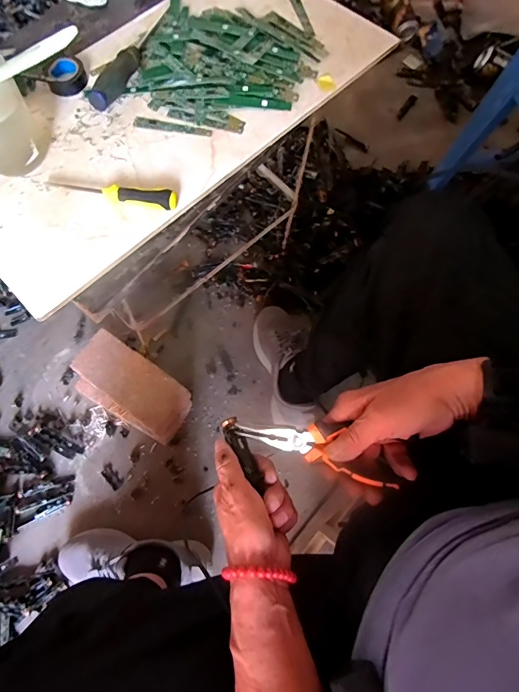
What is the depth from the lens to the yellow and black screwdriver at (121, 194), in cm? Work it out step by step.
Edges: (48, 185), (178, 195)
Physical size across the view ≈ 14.7 cm
Size in the image = √((178 − 48)² + (195 − 185)²) = 130 px
Focal length ≈ 400 px
Depth = focal length × physical size ÷ size in the image = 400 × 14.7 ÷ 130 = 45.2 cm
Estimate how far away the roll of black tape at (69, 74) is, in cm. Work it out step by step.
Edges: (45, 77), (88, 77)
Physical size across the view ≈ 5.5 cm
Size in the image = 88 − 45 = 43 px
Depth = focal length × physical size ÷ size in the image = 400 × 5.5 ÷ 43 = 51.2 cm
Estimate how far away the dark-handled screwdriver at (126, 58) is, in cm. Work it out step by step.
Edges: (166, 8), (97, 111)
Physical size across the view ≈ 16.3 cm
Size in the image = √((166 − 97)² + (111 − 8)²) = 124 px
Depth = focal length × physical size ÷ size in the image = 400 × 16.3 ÷ 124 = 52.6 cm
